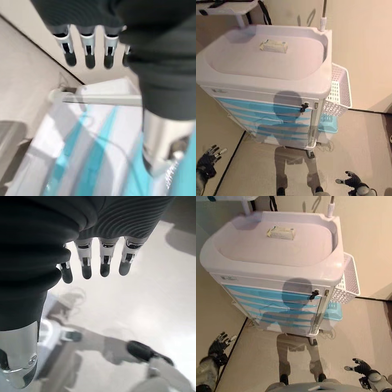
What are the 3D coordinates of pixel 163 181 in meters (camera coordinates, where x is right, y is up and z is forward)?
(0.108, -0.137, 0.198)

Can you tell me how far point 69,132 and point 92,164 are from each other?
170 millimetres

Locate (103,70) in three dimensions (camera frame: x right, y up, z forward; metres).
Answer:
(0.029, 0.130, 0.623)

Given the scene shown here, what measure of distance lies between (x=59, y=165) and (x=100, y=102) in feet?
0.753

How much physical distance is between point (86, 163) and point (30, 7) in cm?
58.2

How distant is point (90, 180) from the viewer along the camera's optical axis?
0.877 ft

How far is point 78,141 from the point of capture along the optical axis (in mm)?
375

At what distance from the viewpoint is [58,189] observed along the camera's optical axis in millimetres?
308

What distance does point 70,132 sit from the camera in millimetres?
427

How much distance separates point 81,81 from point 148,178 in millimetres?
672

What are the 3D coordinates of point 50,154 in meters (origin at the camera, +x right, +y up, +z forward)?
(-0.163, -0.194, 0.424)

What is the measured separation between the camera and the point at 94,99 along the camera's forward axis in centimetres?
45.9

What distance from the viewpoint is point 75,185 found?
28.2cm

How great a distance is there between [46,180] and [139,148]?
0.295 metres

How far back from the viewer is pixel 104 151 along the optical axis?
0.291m

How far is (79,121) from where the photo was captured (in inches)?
17.08

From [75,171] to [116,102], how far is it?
8.58 inches

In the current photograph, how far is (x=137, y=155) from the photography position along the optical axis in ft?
0.802
